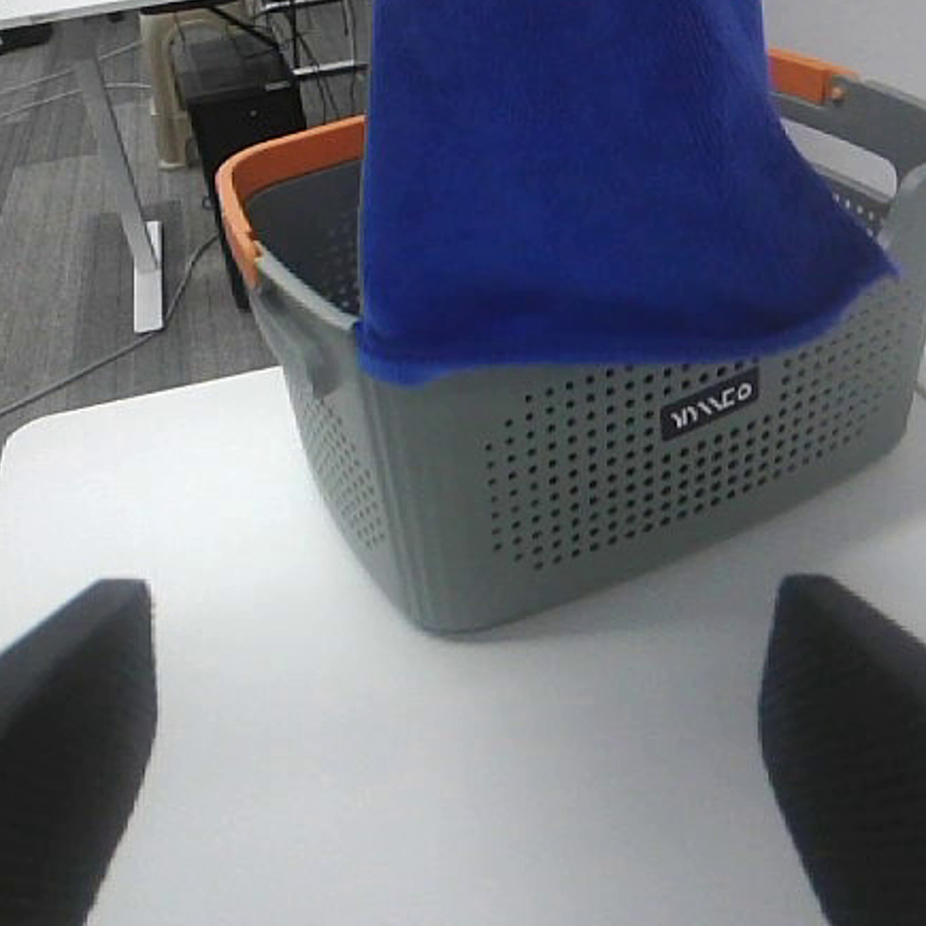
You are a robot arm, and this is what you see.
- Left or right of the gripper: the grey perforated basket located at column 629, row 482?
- Right, as far as I can tell.
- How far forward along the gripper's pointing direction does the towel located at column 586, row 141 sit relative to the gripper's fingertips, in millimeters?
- Estimated 291 mm.
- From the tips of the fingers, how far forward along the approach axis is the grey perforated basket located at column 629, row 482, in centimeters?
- Approximately 36.3 cm.
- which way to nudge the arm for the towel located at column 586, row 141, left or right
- Right, judging by the image.
